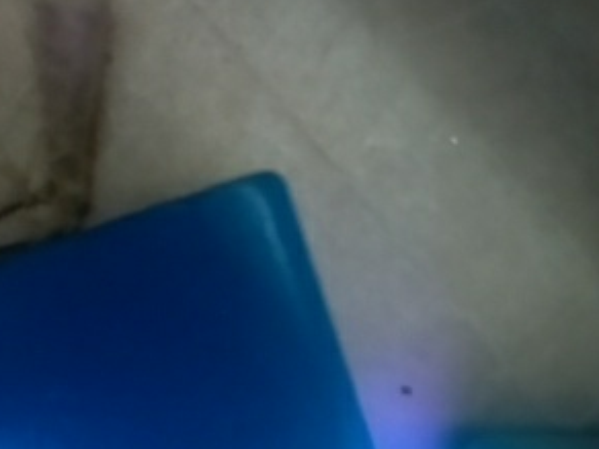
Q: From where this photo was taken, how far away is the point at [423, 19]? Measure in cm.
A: 6.6 cm
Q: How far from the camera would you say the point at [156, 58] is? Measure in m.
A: 0.062 m
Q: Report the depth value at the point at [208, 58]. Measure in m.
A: 0.063 m
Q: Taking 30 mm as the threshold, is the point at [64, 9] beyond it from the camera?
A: yes
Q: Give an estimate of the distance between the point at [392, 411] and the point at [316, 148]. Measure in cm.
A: 2.7 cm
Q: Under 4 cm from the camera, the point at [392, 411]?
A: no
